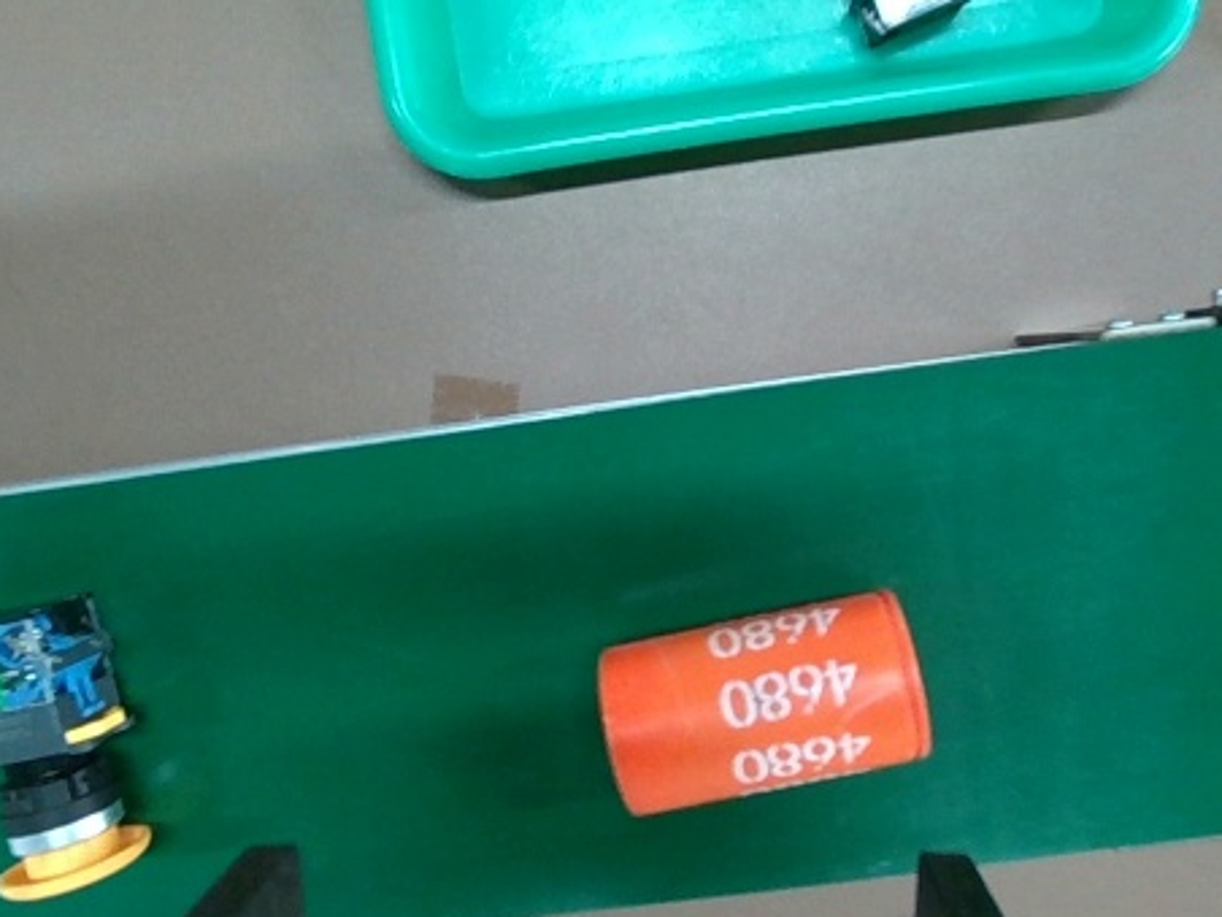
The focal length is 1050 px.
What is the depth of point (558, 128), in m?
0.330
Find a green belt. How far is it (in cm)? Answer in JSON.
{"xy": [1169, 577], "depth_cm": 29.5}
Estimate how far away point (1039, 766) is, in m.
0.304
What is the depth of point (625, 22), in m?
0.339
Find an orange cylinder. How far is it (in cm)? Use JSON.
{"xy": [763, 701], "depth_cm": 24.5}
